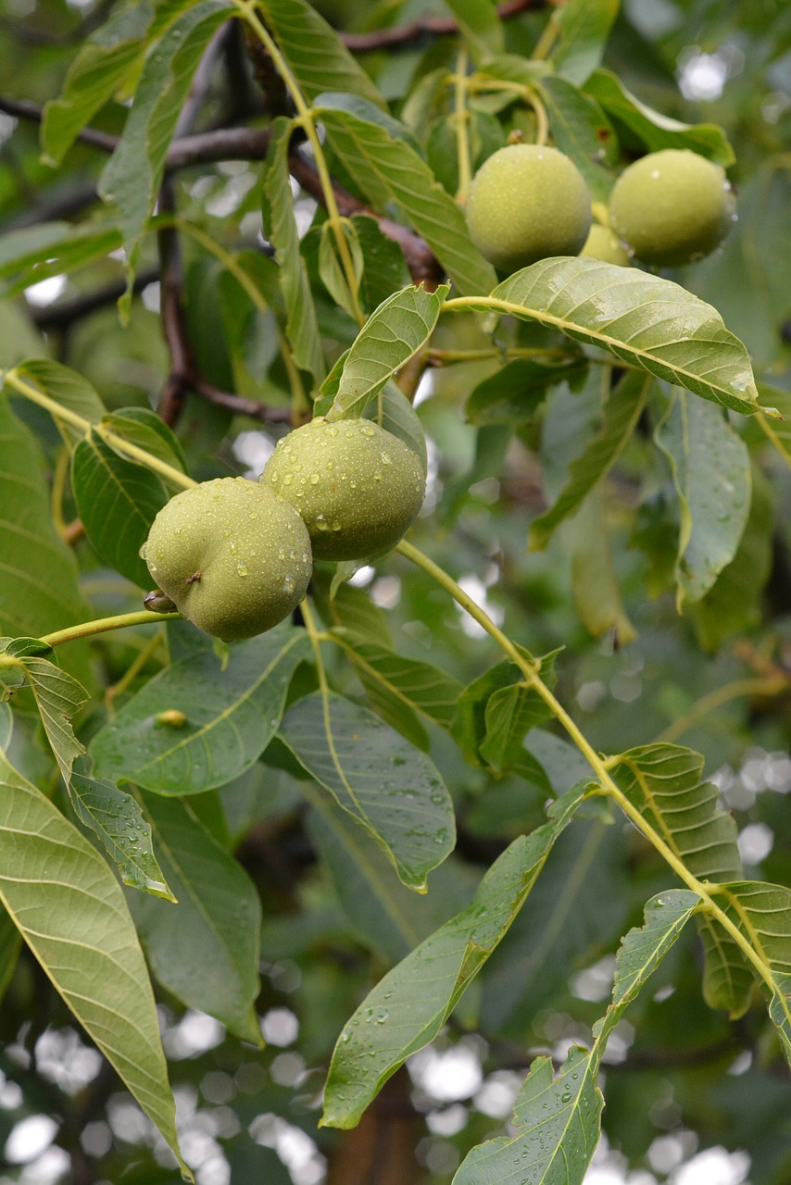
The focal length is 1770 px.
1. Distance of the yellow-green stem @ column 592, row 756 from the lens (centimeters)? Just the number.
54
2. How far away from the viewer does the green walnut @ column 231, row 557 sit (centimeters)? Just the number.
47
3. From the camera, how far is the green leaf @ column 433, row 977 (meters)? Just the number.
0.50
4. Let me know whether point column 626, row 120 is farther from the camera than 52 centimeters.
Yep.
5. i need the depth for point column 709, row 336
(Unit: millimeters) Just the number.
480
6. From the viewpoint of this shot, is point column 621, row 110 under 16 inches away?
Nope.
